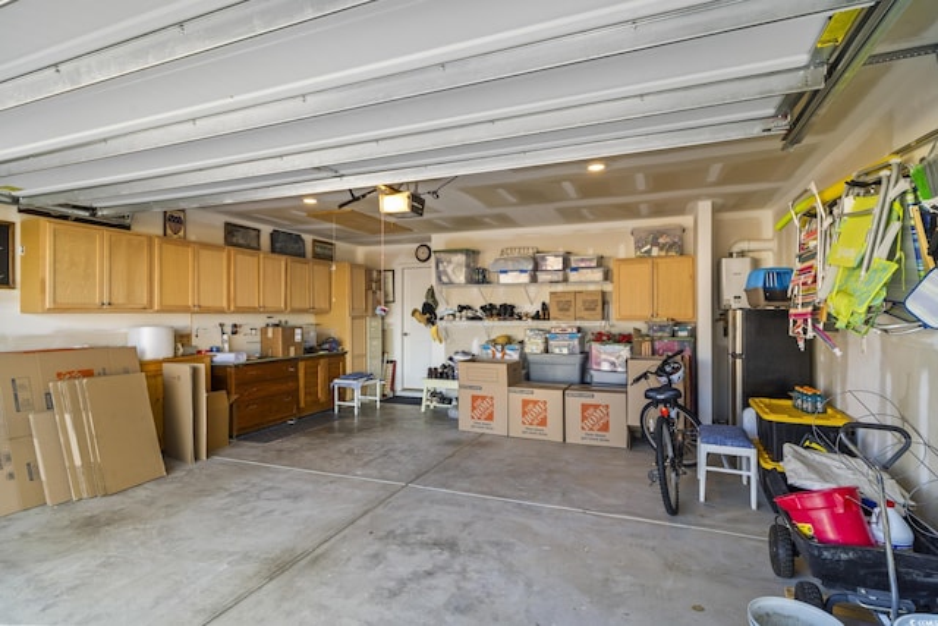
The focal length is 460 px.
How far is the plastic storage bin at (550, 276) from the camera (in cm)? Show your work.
Endpoints: (535, 276), (566, 276)
Real size ≈ 38.6 cm
Size in the image = 566 − 535 = 31 px
Distance = focal length × real size / size in the image = 460 × 38.6 / 31 = 572.8 cm
